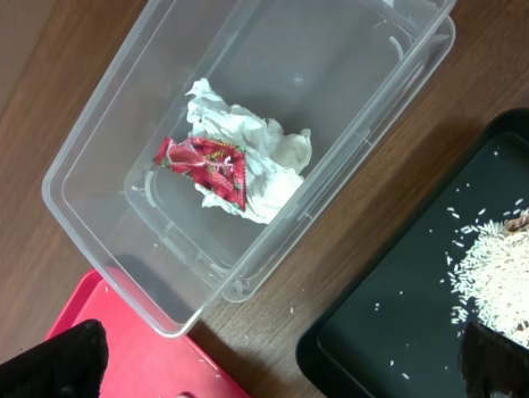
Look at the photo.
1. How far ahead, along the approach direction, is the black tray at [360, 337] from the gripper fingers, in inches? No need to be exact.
7
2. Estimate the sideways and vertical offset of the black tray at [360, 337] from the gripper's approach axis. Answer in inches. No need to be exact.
right by 3, down by 7
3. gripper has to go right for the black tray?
Yes.
